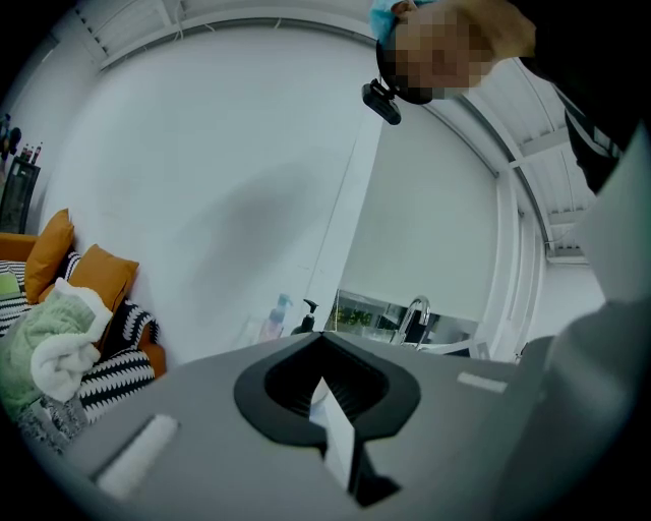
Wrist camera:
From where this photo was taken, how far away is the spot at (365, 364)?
I'd say 66mm.
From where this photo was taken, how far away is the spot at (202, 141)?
I'd say 405mm.
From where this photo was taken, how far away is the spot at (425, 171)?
I'd say 774mm.
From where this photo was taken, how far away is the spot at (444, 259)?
I'd say 798mm.
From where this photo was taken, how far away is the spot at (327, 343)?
I'd say 97mm.
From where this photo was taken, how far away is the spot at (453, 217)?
I'd say 819mm.
